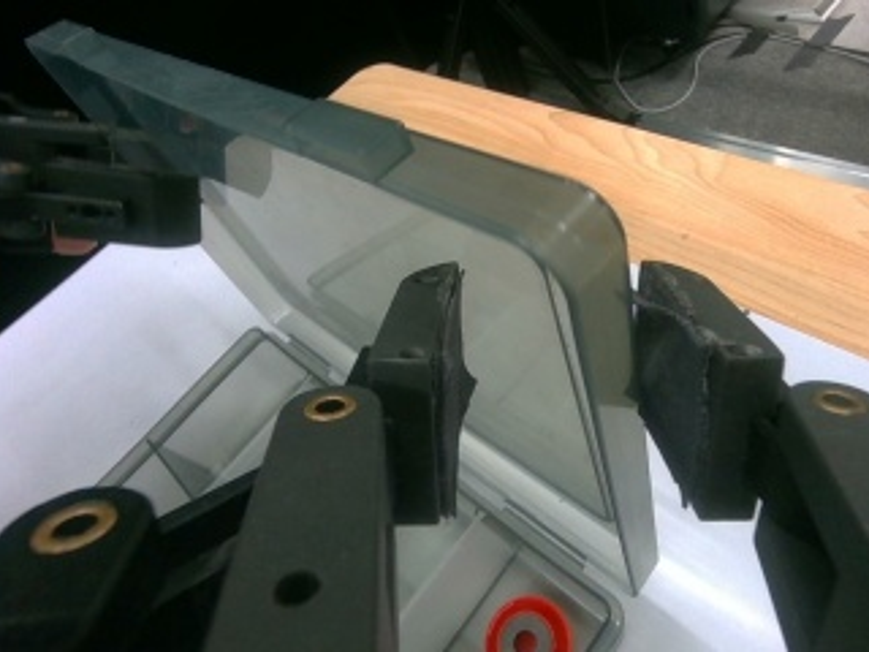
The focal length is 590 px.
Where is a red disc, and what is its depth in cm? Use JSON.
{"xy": [522, 618], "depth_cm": 19.5}
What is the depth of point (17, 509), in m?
0.304
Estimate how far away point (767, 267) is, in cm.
27.7
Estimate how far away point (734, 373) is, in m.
0.075
